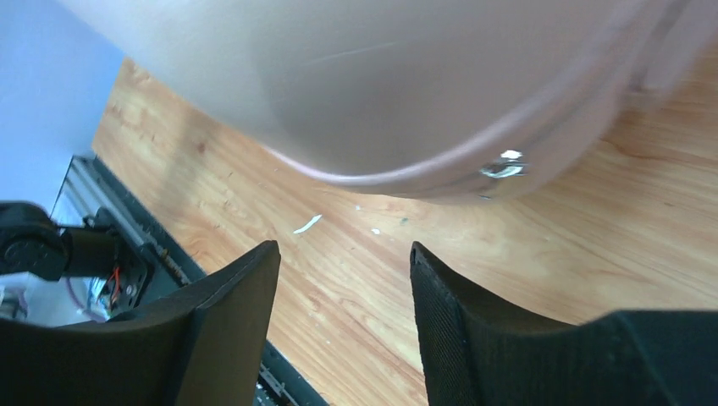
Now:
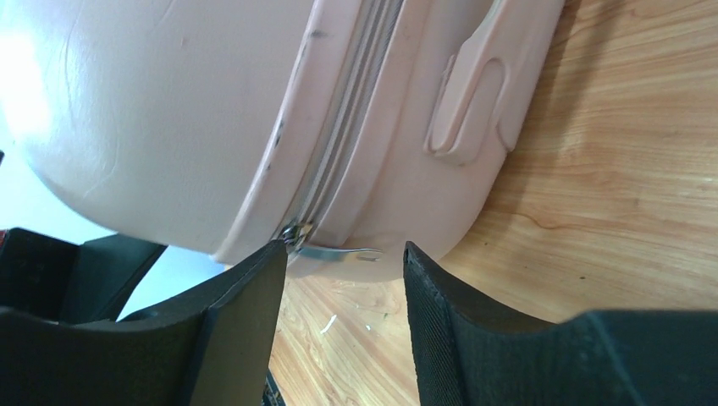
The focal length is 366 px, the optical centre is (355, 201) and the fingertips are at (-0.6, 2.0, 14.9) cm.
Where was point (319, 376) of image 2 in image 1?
[294, 277]
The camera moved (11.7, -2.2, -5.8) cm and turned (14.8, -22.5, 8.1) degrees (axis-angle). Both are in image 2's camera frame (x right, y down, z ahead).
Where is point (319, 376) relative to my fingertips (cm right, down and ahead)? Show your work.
Match in image 1: (294, 277)
Lens distortion: small
Corrected for the turn = (294, 277) rotated by (-14.8, 22.5, -8.1) degrees = (462, 385)
Disparity in x = 462 − 319 = 143 px
Pixels from centre = 462 − 355 = 107 px
Depth = (focal length × move right − pixels from centre × move ahead) ÷ disparity = (366 × 11.7 − 107 × (-5.8)) ÷ 143 = (4282.2 − (-620.6)) ÷ 143 = 4902.8 ÷ 143 = 34.3 cm
Right of the camera ≈ -3.4 cm
Down from the camera ≈ 16.6 cm
Offset = (right, down, depth) − fingertips = (-3.4, 16.6, 34.3) − (-0.6, 2.0, 14.9) = (-2.8, 14.6, 19.4) cm
Between the fingers? no
